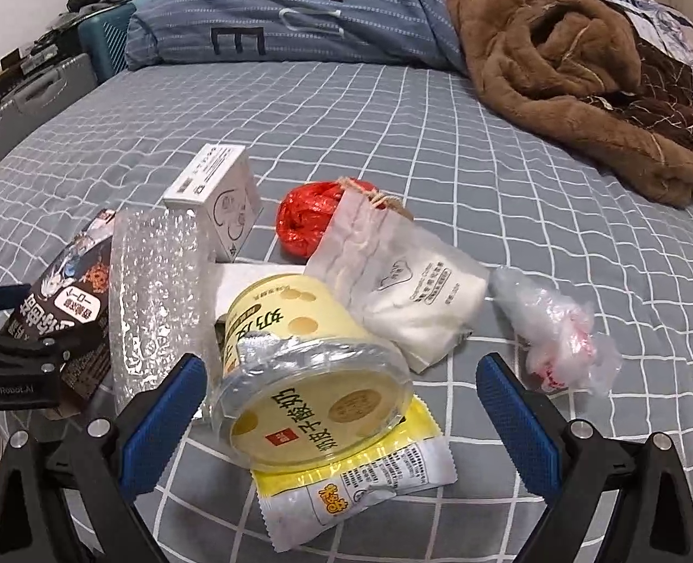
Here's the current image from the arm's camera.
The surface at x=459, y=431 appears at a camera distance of 175 millimeters.
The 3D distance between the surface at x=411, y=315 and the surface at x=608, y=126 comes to 459 millimeters.
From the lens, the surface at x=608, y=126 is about 346 millimeters away.
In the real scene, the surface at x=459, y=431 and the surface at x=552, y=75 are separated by 579 millimeters, point to point.
